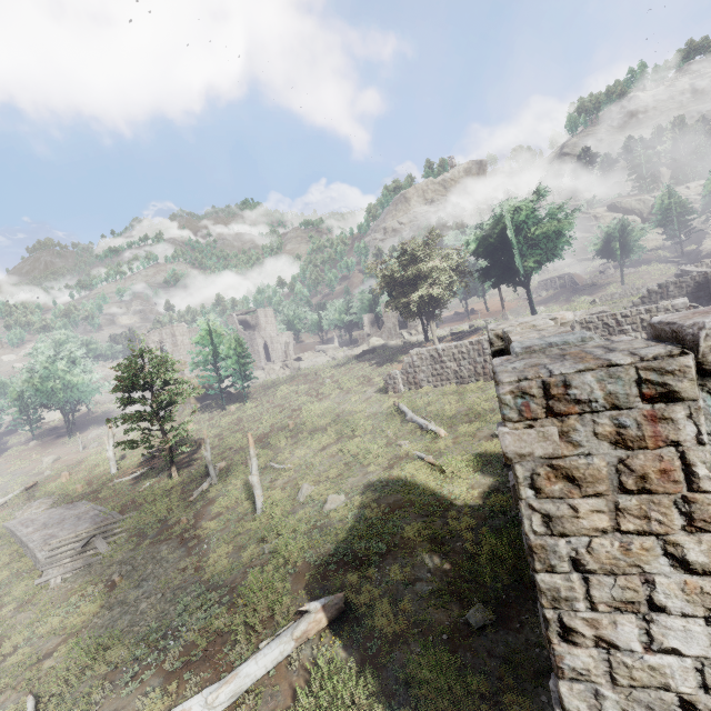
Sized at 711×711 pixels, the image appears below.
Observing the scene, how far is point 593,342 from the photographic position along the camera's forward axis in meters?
3.58

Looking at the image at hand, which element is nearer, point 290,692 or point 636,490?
point 636,490

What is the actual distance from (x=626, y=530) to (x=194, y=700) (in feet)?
30.4

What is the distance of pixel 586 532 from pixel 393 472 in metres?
13.1

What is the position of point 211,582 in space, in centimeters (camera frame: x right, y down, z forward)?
(-482, 762, 1192)

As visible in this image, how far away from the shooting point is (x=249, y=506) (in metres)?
17.4

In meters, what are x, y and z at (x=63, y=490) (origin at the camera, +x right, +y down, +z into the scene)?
(-24.05, 11.13, 29.31)

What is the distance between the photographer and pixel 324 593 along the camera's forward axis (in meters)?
9.62

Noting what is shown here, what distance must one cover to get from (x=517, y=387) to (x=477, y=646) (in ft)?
24.7

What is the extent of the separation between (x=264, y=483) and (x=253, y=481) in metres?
3.34

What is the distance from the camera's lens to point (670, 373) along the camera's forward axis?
8.20ft

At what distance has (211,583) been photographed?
40.0 feet

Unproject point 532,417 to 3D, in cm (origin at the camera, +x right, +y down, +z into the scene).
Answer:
(141, 49, 284)

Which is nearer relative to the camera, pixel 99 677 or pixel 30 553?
pixel 99 677

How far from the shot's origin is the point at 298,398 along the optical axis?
32.8 metres

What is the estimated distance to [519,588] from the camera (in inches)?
338

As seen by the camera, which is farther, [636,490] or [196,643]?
[196,643]

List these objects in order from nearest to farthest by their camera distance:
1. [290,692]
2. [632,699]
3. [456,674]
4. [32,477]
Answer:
[632,699] < [456,674] < [290,692] < [32,477]

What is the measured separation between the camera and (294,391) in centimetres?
3700

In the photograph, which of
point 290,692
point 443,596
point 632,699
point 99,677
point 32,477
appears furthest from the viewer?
point 32,477

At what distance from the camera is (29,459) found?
45.7 metres

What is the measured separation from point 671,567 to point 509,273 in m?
32.5

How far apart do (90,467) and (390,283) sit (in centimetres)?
3394
